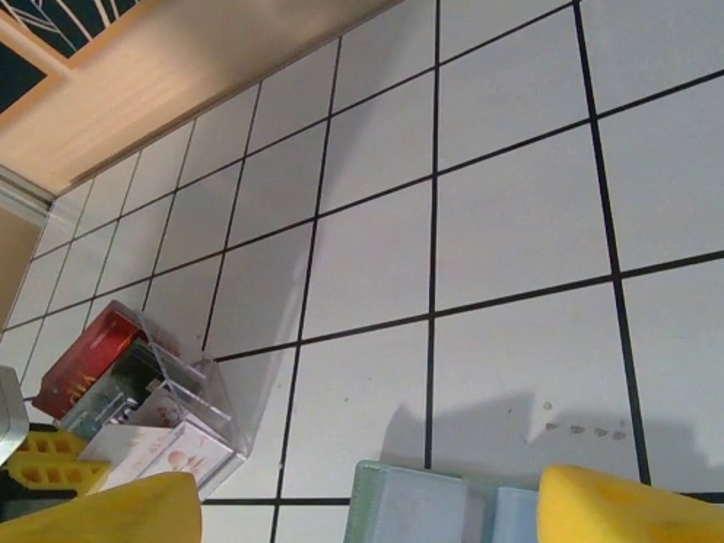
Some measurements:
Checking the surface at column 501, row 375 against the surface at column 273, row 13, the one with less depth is the surface at column 501, row 375.
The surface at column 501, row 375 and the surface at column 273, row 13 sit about 0.428 m from each other.
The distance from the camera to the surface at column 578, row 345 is 0.270 m.
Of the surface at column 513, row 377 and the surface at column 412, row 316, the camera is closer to the surface at column 513, row 377.
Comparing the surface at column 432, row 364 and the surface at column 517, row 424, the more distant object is the surface at column 432, row 364.
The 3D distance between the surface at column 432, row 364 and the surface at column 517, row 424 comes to 0.059 m.
